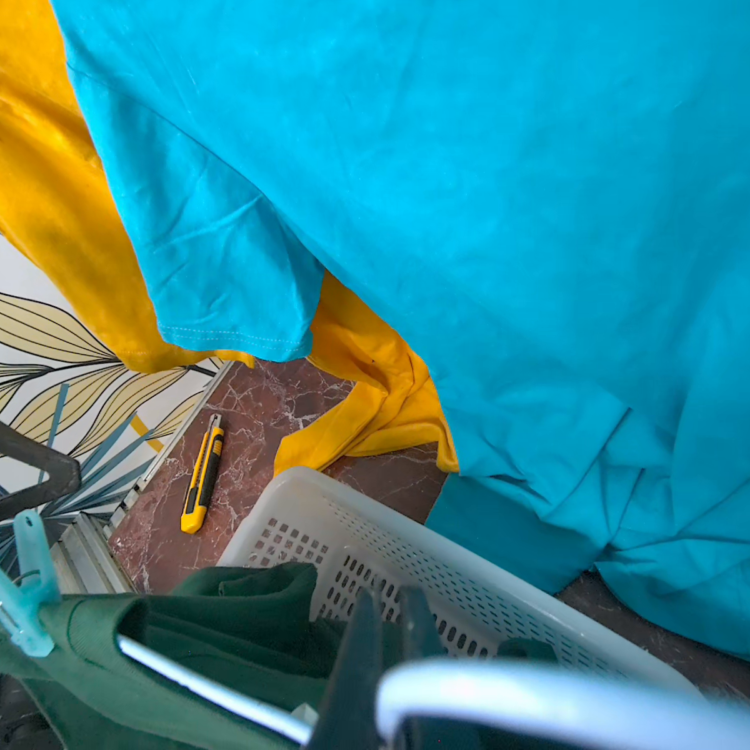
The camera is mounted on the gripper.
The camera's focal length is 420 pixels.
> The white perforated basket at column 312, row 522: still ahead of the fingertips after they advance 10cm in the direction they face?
yep
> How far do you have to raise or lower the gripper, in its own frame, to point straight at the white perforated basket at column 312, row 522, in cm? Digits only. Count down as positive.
21.8
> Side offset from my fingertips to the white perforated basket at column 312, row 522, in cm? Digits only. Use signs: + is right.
-7.5
